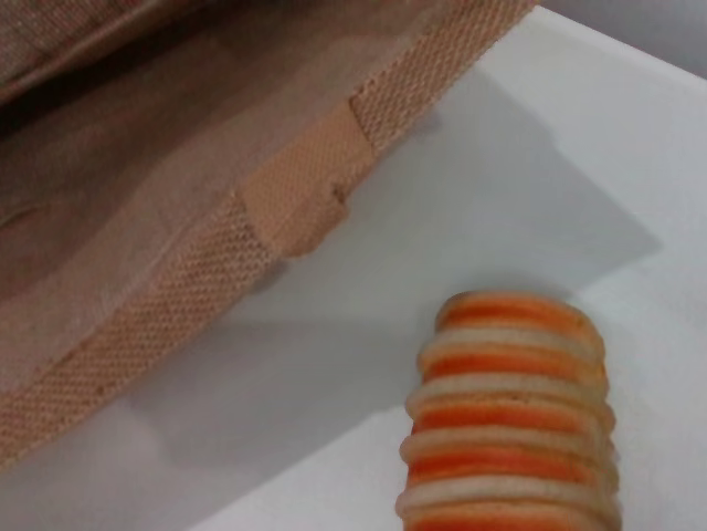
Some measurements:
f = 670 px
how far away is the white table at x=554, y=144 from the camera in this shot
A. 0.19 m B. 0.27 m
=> B
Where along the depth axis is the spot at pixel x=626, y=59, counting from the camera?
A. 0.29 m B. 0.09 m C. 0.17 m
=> A
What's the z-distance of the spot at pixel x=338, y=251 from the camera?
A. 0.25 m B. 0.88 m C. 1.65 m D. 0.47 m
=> A
